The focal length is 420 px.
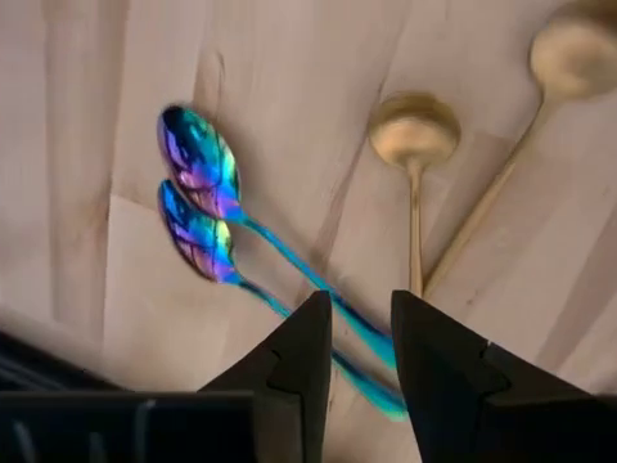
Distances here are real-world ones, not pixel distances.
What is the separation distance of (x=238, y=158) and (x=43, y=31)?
12.7 cm

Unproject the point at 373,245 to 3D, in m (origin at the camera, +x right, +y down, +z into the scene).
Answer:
(0.035, 0.007, 0.219)

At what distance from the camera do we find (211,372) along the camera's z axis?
11.58 inches

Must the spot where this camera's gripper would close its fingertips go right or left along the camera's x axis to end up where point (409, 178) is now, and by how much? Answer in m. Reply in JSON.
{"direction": "right", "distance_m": 0.033}

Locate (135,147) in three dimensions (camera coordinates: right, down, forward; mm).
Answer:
(-98, -48, 240)

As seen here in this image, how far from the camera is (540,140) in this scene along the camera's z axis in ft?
0.575

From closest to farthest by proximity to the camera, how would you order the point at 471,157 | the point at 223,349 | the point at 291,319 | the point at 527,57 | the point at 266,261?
the point at 291,319, the point at 527,57, the point at 471,157, the point at 266,261, the point at 223,349

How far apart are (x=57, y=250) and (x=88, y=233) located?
0.113 ft

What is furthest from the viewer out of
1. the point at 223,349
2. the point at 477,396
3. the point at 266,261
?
the point at 223,349

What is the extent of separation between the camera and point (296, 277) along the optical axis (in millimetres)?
242

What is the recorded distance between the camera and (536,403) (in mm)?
48

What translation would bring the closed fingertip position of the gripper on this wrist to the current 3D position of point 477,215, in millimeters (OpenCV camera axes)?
(66, -27, 88)

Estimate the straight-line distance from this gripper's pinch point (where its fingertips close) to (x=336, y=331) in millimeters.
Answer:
145

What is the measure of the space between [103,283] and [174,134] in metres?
0.133

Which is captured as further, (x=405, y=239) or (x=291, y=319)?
(x=405, y=239)

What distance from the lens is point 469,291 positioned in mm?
213

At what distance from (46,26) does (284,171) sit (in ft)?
0.493

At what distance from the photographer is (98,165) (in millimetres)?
253

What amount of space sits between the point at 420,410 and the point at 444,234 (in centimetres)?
13.5

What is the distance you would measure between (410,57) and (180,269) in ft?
0.598

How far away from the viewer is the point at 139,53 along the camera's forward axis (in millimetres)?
217

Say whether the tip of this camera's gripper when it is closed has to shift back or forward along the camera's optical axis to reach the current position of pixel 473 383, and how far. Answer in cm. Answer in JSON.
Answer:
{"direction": "back", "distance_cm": 4.7}

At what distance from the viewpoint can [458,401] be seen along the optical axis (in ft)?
0.217

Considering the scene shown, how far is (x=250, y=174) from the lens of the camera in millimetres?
225

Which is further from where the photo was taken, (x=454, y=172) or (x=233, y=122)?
(x=233, y=122)

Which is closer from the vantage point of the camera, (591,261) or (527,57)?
(527,57)

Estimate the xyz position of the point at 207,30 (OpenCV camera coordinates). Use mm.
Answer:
(-48, -97, 201)
